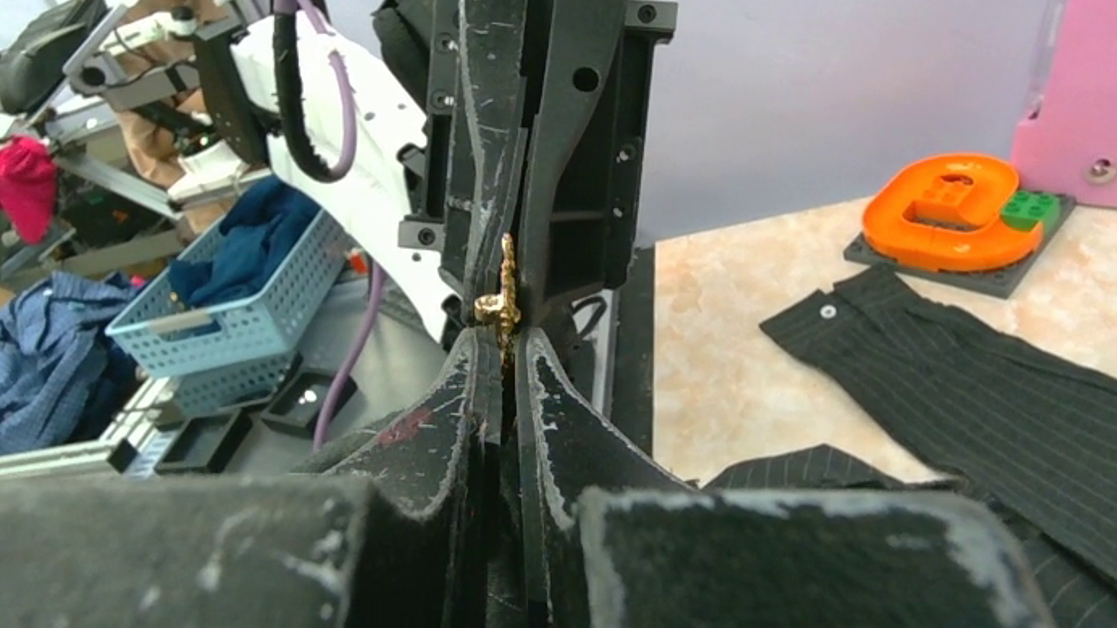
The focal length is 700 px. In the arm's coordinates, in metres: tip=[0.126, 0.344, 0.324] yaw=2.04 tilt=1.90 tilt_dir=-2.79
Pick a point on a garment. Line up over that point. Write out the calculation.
Garment: pixel (1072, 443)
Spot straight below the gripper: (509, 341)
Error right in the image ≈ 0.242 m
Error up in the image ≈ 0.170 m (measured parallel to the ground, though from here the point appears below the landing spot)
Image right, in the arm's axes = (cos(yaw), sin(yaw)) = (cos(2.04), sin(2.04)) = (-0.452, 0.892)
Image up, in the arm's axes = (-sin(yaw), cos(yaw)) = (-0.892, -0.452)
Move = error right × image right + error up × image up = 0.242 × (-0.452, 0.892) + 0.170 × (-0.892, -0.452) = (-0.261, 0.139) m
Target = tip + move = (0.126, 0.344) + (-0.261, 0.139) = (-0.135, 0.483) m
Distance to move = √((-0.261)² + 0.139²) = 0.296 m
Lined up already (within 0.02 m)? 0.296 ≥ 0.02, so no
